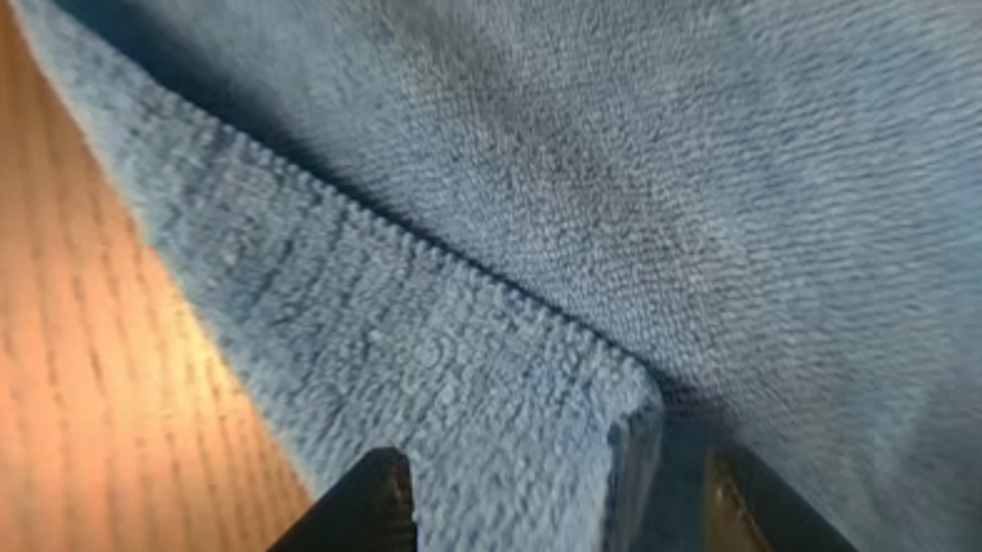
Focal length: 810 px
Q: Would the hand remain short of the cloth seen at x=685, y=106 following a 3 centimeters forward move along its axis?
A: yes
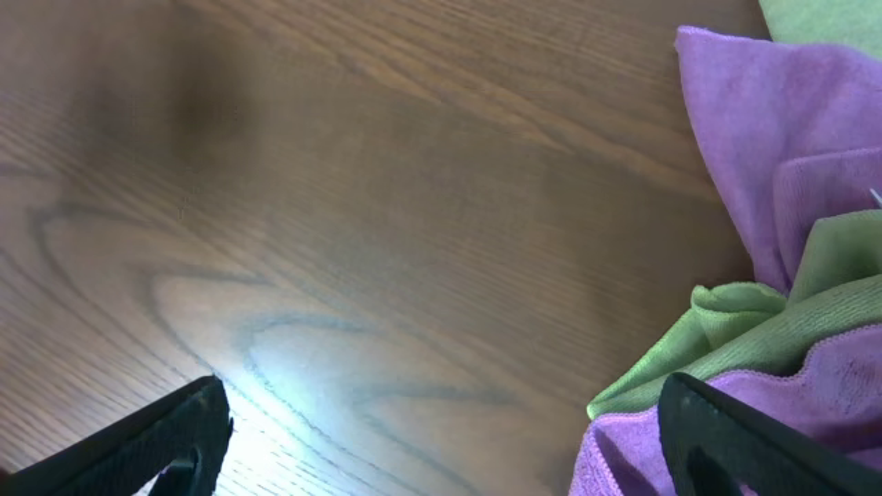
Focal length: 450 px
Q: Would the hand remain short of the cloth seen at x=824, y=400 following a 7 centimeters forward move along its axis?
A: yes
